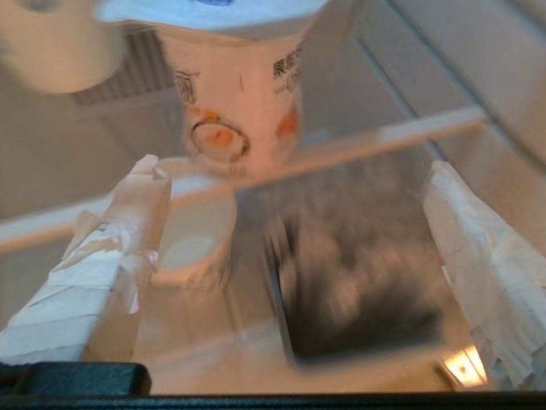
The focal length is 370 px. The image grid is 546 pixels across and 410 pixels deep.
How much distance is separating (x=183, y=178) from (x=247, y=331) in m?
0.15

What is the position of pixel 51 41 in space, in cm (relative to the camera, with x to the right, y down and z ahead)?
(-9.1, -6.7, 14.7)

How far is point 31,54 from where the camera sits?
0.15 m

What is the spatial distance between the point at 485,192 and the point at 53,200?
0.29 m

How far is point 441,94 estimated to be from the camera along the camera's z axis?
184 millimetres

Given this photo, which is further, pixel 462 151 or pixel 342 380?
pixel 342 380

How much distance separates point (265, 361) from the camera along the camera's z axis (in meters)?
0.25

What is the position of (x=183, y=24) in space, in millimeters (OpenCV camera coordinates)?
(-21, -43, 87)

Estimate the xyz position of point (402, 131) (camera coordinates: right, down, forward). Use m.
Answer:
(0.054, -0.031, 0.157)

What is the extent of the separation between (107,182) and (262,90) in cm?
22.2

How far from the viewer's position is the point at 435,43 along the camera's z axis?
0.578 feet

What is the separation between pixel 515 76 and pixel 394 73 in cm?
7.9

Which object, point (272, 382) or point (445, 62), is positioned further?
point (272, 382)

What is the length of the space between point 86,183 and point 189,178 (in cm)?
18.1

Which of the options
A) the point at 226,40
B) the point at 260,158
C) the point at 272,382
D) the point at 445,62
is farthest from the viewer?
the point at 272,382

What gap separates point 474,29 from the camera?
0.504 feet

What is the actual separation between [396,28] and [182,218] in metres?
0.15

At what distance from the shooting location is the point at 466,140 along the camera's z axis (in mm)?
175

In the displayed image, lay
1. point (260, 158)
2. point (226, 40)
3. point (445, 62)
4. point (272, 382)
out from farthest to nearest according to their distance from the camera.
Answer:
point (272, 382) → point (445, 62) → point (260, 158) → point (226, 40)

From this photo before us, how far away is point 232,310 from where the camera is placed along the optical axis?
0.26m

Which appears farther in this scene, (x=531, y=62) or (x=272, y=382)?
(x=272, y=382)

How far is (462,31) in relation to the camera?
0.16m

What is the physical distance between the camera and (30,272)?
0.894ft
